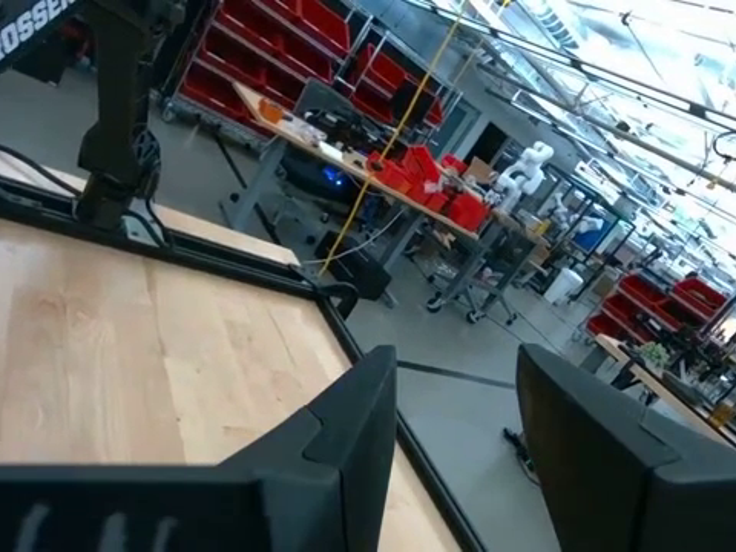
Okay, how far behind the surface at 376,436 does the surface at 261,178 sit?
Around 3.06 metres deeper.
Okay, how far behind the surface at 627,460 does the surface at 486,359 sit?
Around 3.72 metres deeper.
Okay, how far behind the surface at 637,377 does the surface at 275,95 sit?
Around 2.15 metres deeper.
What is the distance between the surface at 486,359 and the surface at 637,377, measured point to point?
My estimate is 1.48 metres.
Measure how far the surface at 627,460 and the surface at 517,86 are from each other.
It's about 6.08 metres.
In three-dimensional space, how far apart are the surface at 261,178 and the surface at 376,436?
I'd say 3.19 metres.
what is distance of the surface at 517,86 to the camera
5.49 metres or so.
